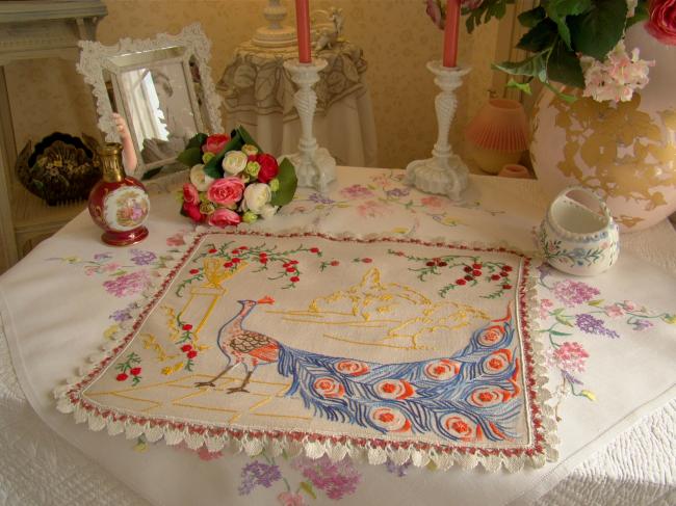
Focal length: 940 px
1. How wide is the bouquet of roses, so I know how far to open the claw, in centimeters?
16.1 centimeters
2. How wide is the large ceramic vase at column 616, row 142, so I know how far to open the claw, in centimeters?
20.0 centimeters
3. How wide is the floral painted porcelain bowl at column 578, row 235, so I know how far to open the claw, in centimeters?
9.3 centimeters
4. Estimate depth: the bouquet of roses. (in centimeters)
123.4 centimeters
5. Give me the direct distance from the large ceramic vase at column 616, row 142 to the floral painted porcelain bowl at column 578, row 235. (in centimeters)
13.0 centimeters
